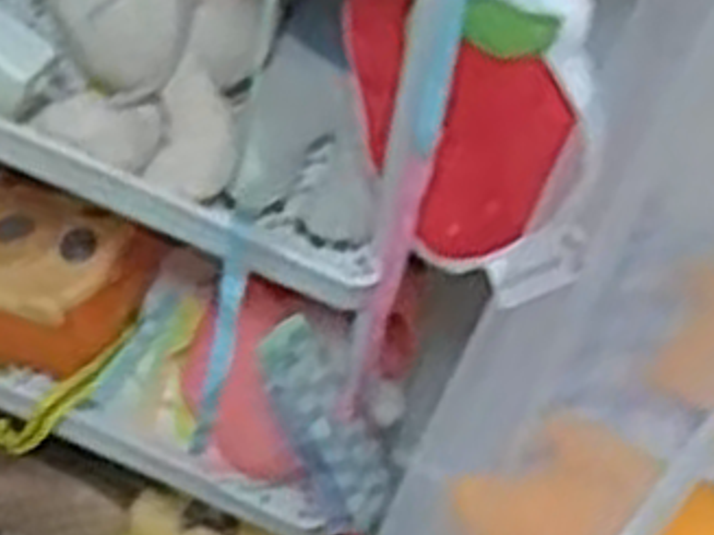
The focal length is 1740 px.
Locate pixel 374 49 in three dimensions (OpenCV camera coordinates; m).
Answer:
(0.009, -0.110, 0.877)

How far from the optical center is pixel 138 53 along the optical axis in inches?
38.97

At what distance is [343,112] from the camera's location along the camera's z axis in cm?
103.5

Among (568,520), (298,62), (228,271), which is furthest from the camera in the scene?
(298,62)

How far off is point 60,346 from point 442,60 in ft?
1.64

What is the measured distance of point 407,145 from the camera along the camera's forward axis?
0.86 m

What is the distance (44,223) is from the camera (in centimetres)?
120.9

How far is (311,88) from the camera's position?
1.03 metres

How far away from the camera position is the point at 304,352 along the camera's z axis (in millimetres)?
1016

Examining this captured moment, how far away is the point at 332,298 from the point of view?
97.3 centimetres

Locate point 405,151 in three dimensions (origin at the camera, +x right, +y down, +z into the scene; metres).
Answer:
(0.024, -0.058, 0.867)

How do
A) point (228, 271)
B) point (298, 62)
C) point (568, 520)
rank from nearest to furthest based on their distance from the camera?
1. point (568, 520)
2. point (228, 271)
3. point (298, 62)

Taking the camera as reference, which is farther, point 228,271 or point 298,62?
point 298,62

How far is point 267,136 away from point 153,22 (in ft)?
0.31

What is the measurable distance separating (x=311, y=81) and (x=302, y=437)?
0.687 feet

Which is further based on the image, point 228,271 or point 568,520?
point 228,271

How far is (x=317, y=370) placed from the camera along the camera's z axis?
1.01 m

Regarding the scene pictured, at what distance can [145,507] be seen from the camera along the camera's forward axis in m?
1.43

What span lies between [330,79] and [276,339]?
0.16 m

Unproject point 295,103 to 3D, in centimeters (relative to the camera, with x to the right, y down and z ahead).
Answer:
(-3.6, -9.6, 102.3)

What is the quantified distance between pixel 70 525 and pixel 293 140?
0.53 metres

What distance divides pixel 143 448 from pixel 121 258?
0.447ft
